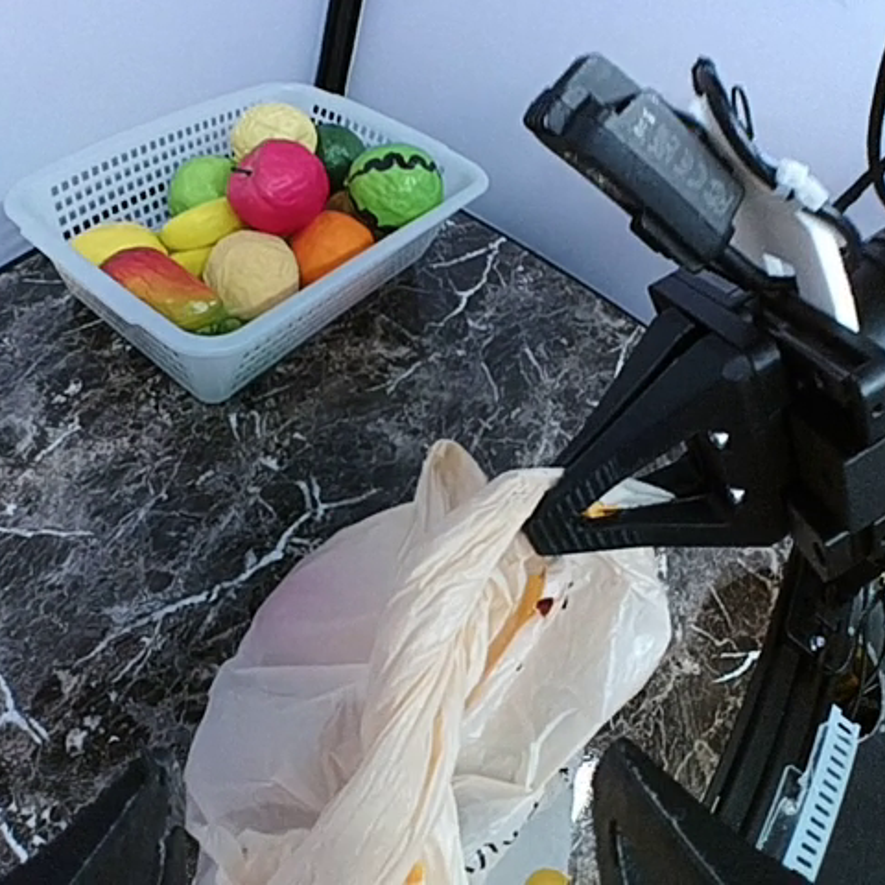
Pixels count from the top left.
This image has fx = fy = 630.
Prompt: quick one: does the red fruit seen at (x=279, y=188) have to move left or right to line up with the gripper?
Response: right

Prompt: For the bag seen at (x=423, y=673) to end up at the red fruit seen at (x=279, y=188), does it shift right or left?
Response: left

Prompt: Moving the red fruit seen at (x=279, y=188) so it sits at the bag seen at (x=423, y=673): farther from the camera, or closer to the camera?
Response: closer

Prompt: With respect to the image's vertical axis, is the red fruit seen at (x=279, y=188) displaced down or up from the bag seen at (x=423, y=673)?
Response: up

